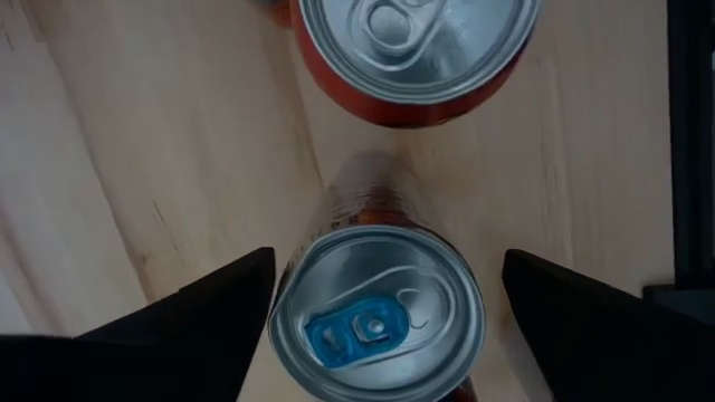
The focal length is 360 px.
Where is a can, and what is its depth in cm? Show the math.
Pixel: (375, 325)
Edges: (282, 277), (473, 277)
Apparent span = 473 - 282 = 191 px
Physical span ≈ 4.6 cm
Depth = focal length × physical span / apparent span = 360 × 4.6 / 191 = 8.7 cm
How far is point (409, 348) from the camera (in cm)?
8.9
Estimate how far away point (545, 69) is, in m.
0.196
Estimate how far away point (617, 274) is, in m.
0.220
